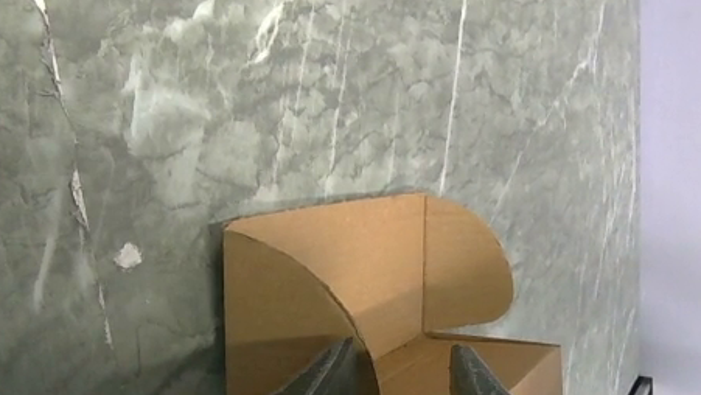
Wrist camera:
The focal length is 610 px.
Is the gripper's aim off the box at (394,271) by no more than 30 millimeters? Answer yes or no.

no

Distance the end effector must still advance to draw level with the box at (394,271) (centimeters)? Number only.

7

